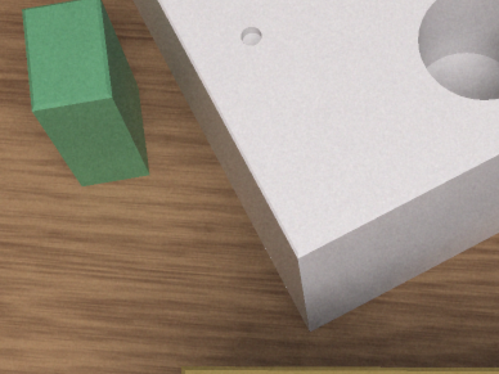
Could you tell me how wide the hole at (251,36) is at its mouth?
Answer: ~0.004 meters.
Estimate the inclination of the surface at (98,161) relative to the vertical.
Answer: ~0 degrees.
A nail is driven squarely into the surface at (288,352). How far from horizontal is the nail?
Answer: ~90 degrees.
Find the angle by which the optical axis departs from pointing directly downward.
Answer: ~18 degrees.
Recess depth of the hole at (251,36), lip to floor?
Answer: ~0.003 meters.
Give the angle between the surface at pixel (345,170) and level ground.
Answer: ~0 degrees.
